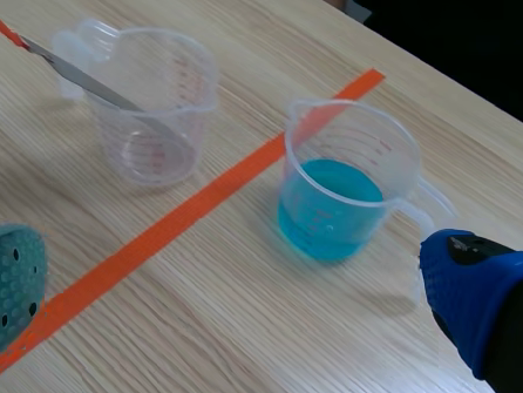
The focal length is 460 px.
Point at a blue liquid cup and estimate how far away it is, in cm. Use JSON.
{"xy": [352, 173], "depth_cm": 36.1}
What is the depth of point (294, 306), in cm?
32.5
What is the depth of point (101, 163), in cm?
36.5
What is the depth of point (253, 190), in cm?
37.7
